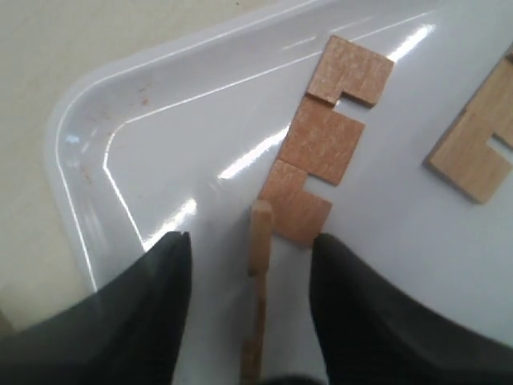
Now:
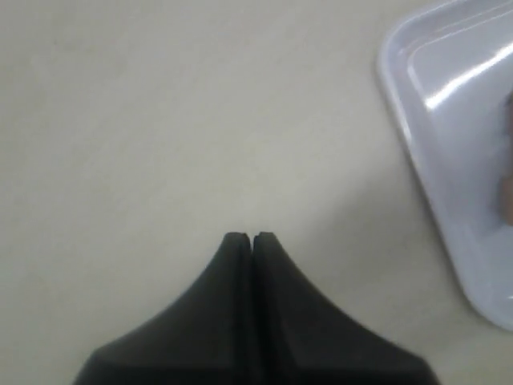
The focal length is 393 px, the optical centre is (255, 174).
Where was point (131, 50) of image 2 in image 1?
out of view
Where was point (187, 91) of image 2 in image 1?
out of view
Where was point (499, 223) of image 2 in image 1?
out of view
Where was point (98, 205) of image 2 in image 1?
out of view
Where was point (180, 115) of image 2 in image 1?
out of view
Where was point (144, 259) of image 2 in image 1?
out of view
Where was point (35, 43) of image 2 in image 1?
out of view
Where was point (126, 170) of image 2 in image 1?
out of view
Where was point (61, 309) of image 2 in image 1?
out of view
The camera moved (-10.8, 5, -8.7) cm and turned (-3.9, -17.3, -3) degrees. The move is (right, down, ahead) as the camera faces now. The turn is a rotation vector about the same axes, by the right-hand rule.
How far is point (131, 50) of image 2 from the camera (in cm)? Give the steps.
Same point in image 1: out of view, so can't triangulate
Depth by eye: about 30.3 cm
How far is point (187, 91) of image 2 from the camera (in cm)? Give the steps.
Same point in image 1: out of view, so can't triangulate
Depth by eye: about 28.8 cm
